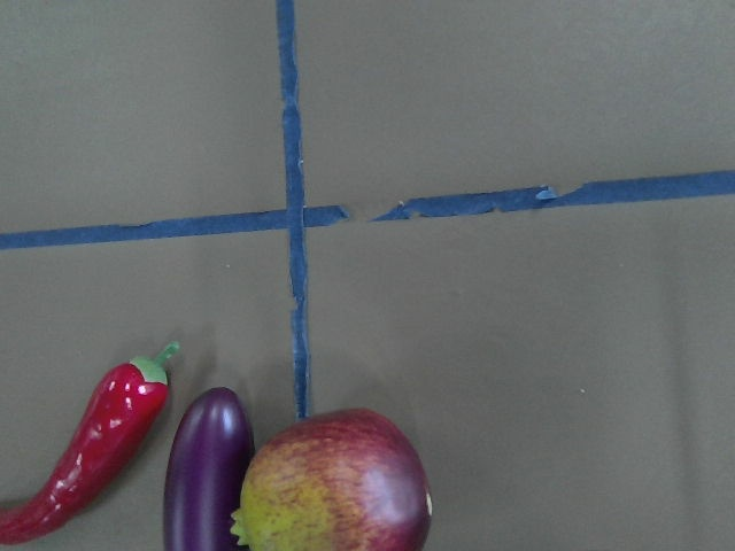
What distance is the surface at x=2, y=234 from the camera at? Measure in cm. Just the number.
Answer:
32.7
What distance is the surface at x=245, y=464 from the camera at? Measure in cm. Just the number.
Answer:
25.5
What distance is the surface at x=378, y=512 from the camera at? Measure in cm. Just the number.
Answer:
19.5
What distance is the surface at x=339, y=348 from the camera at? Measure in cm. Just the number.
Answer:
26.6
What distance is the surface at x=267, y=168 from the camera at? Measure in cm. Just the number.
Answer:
28.0
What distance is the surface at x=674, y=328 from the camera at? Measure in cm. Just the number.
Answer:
22.6
